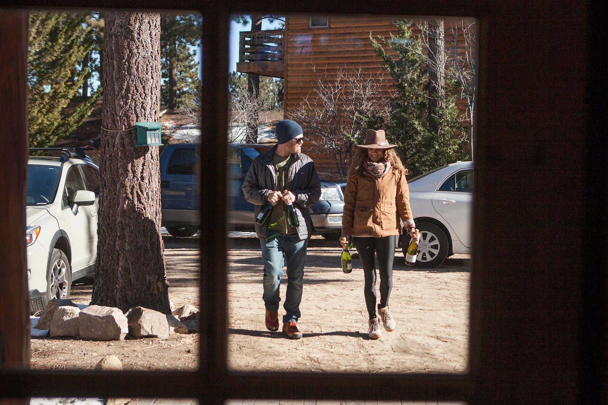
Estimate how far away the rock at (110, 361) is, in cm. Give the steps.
Edge pixels: (94, 367), (122, 367)
True size ≈ 16.4 cm
Apparent size = 122 - 94 = 28 px
Focal length ≈ 1110 px
Depth = focal length * true size / apparent size = 1110 * 16.4 / 28 = 650.1 cm
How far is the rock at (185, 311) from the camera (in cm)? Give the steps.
Edge pixels: (173, 316), (195, 306)
True size ≈ 21.3 cm
Apparent size = sqrt((195 - 173)^2 + (316 - 306)^2) = 24 px
Depth = focal length * true size / apparent size = 1110 * 21.3 / 24 = 985.1 cm
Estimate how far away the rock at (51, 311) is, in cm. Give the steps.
Edge pixels: (35, 328), (70, 300)
True size ≈ 36.3 cm
Apparent size = sqrt((70 - 35)^2 + (328 - 300)^2) = 45 px
Depth = focal length * true size / apparent size = 1110 * 36.3 / 45 = 895.4 cm
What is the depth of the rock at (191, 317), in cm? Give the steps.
Edge pixels: (180, 320), (200, 312)
True size ≈ 19.0 cm
Apparent size = sqrt((200 - 180)^2 + (320 - 312)^2) = 22 px
Depth = focal length * true size / apparent size = 1110 * 19.0 / 22 = 958.6 cm
